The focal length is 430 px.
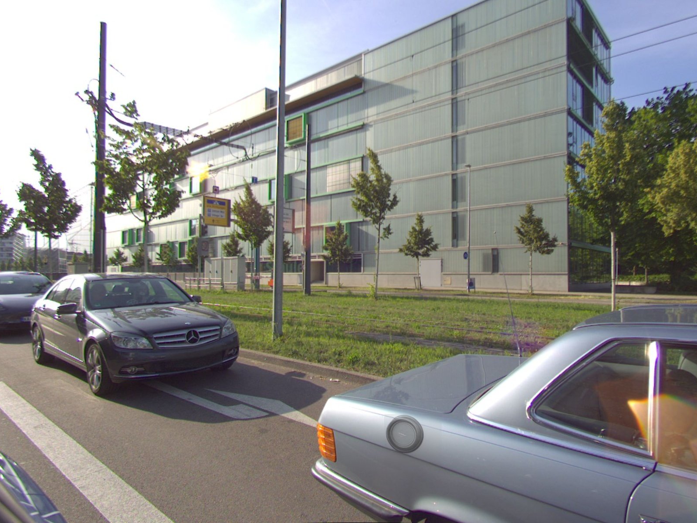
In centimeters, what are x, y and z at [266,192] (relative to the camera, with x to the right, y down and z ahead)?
(-1125, -926, 6046)

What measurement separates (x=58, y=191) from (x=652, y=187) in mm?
23249

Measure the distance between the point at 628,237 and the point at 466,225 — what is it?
13090mm

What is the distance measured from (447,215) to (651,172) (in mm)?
29227

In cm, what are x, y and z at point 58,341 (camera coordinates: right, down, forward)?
(-399, 107, 610)

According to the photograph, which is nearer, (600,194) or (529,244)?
(600,194)

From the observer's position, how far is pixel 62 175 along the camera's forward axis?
66.3ft

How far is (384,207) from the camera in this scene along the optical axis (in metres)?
19.1

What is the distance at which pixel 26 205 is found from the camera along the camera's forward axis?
1964 centimetres

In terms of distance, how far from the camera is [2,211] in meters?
28.0

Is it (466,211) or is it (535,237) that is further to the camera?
(466,211)

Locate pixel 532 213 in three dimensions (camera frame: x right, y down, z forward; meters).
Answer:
(13.31, -3.34, 31.03)

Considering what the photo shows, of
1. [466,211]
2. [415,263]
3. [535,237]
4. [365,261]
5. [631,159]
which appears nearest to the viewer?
[631,159]

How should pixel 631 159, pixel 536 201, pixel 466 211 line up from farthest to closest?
pixel 466 211 > pixel 536 201 > pixel 631 159

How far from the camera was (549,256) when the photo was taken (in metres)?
35.4

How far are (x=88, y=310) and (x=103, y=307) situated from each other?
101 centimetres

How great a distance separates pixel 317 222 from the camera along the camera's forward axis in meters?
54.5

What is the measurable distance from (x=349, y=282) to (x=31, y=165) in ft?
113

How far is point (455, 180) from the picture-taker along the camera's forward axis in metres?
41.5

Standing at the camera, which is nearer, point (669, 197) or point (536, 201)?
point (669, 197)

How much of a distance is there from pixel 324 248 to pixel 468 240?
15.4 meters

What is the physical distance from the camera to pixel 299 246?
56.8 m

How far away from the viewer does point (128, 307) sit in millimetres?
6971
